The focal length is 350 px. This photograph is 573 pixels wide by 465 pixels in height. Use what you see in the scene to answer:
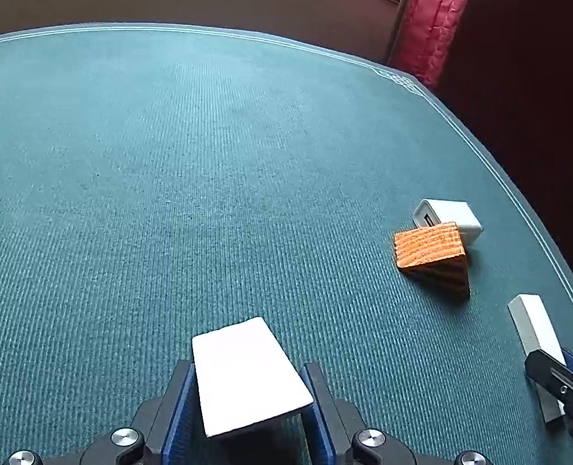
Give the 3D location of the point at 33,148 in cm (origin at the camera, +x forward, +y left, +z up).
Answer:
(17.8, 15.9, 6.0)

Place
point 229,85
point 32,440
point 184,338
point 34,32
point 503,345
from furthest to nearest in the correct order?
point 34,32, point 229,85, point 503,345, point 184,338, point 32,440

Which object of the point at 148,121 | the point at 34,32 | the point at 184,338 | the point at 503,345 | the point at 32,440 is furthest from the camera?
the point at 34,32

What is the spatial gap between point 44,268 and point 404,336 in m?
0.18

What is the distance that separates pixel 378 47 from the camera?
71.4 cm

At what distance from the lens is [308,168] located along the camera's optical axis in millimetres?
239

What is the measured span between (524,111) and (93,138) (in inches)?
29.18

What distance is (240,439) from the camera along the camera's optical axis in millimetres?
110

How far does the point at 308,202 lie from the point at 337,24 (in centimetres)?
64.1

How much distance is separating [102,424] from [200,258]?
87 mm

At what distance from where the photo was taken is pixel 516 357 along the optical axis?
183 mm

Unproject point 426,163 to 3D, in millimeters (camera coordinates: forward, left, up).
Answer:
(315, -136, 69)

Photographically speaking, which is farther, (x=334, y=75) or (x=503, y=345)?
(x=334, y=75)

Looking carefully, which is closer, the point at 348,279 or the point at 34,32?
the point at 348,279

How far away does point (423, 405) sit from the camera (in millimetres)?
141

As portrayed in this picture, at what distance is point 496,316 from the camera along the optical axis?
0.661 feet

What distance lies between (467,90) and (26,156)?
2.154ft

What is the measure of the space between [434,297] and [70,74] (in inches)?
13.62

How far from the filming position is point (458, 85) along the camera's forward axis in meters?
0.54

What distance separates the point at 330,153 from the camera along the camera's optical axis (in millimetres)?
262

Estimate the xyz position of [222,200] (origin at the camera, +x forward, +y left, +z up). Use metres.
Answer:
(0.191, 0.035, 0.018)

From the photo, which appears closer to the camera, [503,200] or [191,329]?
[191,329]

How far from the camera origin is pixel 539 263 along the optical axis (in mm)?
277
